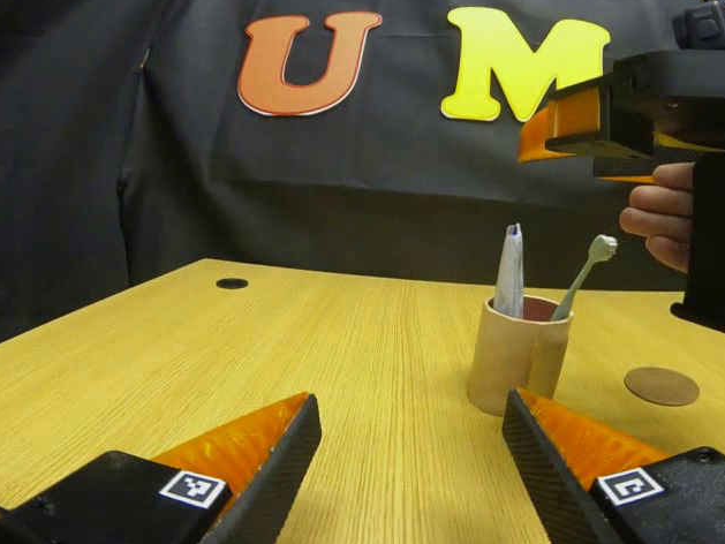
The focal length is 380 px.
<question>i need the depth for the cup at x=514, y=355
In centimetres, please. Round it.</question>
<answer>25 centimetres.</answer>
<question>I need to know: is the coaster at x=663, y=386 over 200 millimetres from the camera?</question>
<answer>Yes.</answer>
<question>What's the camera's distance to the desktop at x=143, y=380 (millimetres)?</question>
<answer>280 millimetres.</answer>
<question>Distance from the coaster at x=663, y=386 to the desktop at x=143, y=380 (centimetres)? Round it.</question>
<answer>51 centimetres.</answer>
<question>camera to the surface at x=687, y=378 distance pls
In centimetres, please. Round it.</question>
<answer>27 centimetres.</answer>
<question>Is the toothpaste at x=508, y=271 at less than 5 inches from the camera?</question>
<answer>No.</answer>
